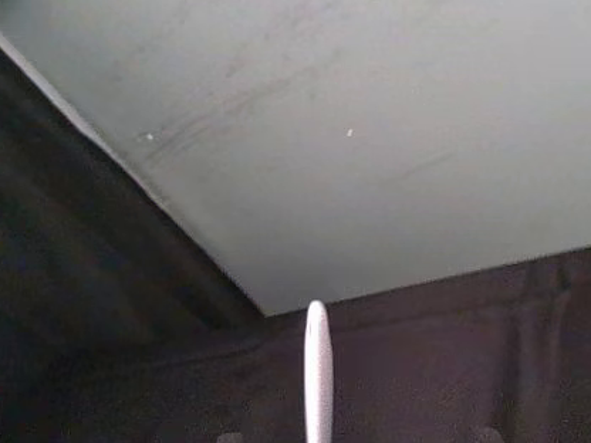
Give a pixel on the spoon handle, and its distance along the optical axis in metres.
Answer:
(318, 413), 0.207 metres

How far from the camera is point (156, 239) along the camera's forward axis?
97.1cm

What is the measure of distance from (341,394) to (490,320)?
0.130 meters

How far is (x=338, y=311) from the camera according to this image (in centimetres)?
52.0

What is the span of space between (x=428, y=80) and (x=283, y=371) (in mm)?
386

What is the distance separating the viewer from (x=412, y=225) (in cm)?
82.3

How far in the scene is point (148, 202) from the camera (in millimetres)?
957

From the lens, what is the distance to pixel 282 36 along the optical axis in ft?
2.305

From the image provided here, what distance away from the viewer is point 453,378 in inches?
14.86

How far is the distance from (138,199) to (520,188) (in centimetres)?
60.0

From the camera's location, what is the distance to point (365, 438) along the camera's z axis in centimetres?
38.8

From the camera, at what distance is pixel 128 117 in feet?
2.935

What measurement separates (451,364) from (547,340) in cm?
7.0

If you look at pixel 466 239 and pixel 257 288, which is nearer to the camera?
pixel 466 239

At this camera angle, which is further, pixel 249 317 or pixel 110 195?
pixel 249 317

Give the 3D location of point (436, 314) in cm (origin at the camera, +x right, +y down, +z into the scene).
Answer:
(11.2, 7.4, 43.6)

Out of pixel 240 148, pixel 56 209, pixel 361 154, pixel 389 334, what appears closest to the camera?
pixel 389 334

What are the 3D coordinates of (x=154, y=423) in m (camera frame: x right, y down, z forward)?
(-0.145, 0.209, 0.575)
